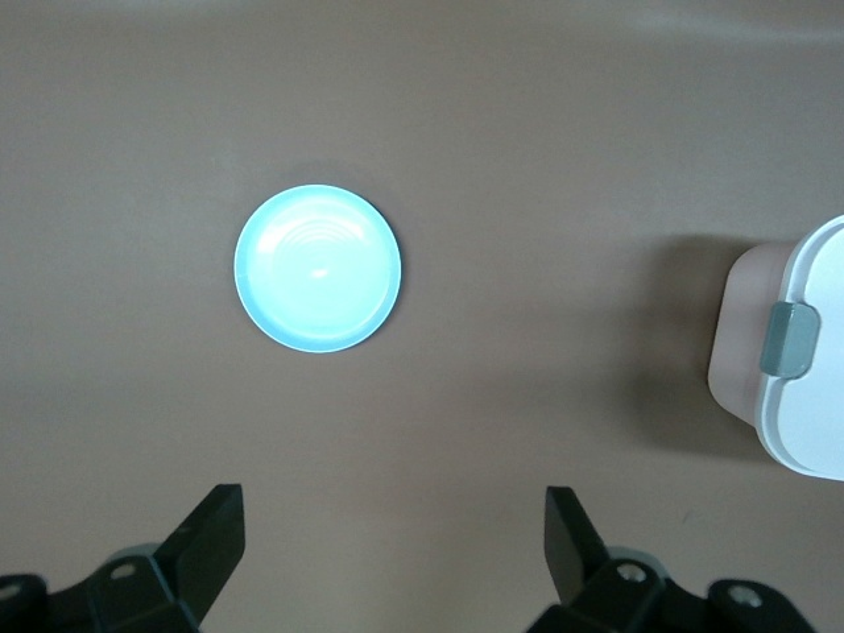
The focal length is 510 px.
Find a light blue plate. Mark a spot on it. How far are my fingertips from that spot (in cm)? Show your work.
Where the fingertips would meet: at (394, 515), depth ≈ 16.4 cm
Light blue plate: at (318, 263), depth ≈ 57.7 cm
Ahead = object depth − fingertip depth = 57.7 − 16.4 = 41.3 cm
Right of the fingertips ≈ -11.1 cm
Down from the fingertips ≈ -12.9 cm
Distance = √(ahead² + right² + down²) = √(41.3² + (-11.1)² + (-12.9)²) = 44.7 cm
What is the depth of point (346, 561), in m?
0.628
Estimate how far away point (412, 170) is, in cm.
57.2
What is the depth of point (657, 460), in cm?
61.3
